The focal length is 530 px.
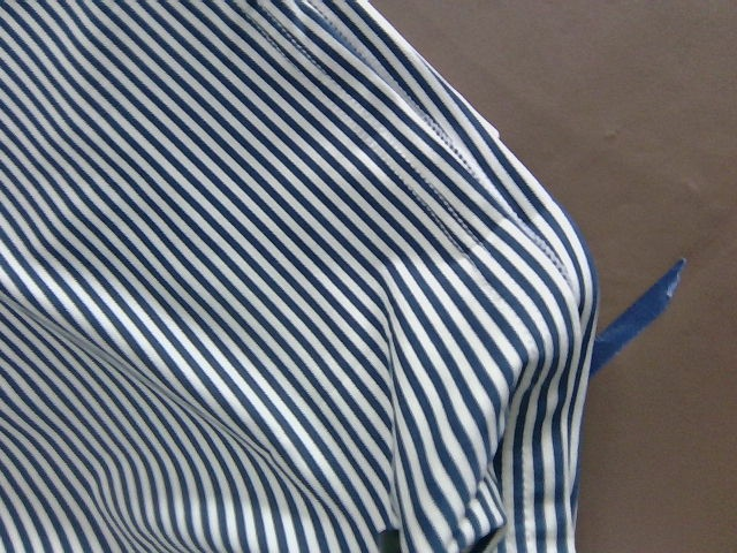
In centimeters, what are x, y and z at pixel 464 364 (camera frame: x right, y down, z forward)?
(3.2, 3.0, 17.9)

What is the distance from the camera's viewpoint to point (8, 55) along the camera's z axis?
231mm

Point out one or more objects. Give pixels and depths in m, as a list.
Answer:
- bunched hem [507, 346]: 0.178 m

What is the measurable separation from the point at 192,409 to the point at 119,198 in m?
0.09

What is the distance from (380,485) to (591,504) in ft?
0.29

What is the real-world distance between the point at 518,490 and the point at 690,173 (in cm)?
13.6

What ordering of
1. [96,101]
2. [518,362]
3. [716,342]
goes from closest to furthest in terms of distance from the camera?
[518,362]
[716,342]
[96,101]

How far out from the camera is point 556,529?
19.3 centimetres

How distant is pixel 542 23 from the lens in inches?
8.19

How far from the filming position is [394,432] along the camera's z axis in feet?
0.61

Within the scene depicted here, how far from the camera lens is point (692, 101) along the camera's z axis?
8.03 inches

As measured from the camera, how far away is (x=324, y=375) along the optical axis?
205mm

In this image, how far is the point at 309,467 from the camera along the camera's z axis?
19.8 centimetres

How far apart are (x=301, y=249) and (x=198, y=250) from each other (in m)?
0.04

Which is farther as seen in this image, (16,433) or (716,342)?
(16,433)

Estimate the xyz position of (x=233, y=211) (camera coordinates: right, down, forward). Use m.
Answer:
(-0.056, -0.026, 0.216)

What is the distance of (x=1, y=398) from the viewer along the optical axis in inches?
9.24

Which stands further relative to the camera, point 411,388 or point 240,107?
point 240,107
